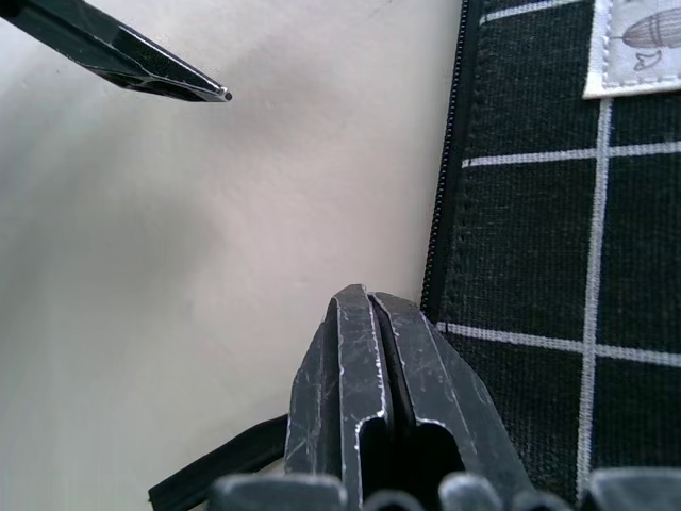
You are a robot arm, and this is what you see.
nearer to lens (point (226, 223) / point (511, 84)) = Point (511, 84).
closer to camera (point (601, 335) vs point (130, 34)) = Point (601, 335).
point (588, 138) z-depth = 0.099 m.
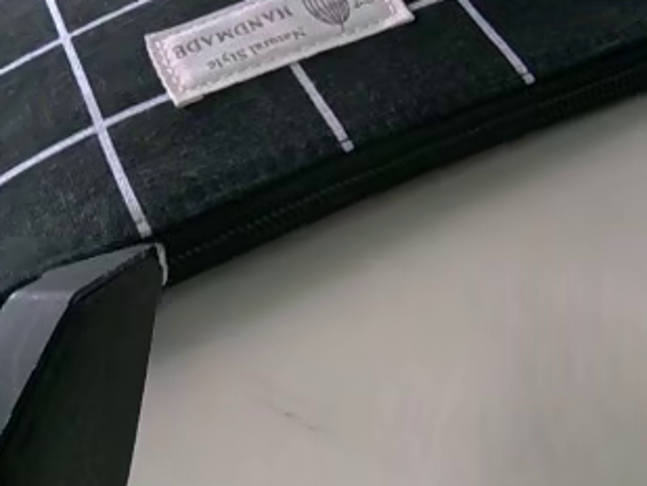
nearer to lens (point (499, 426) / point (459, 5)) = Point (499, 426).
closer to camera (point (162, 36) vs point (97, 321)) = Point (97, 321).
point (141, 269) z-depth = 0.100 m.
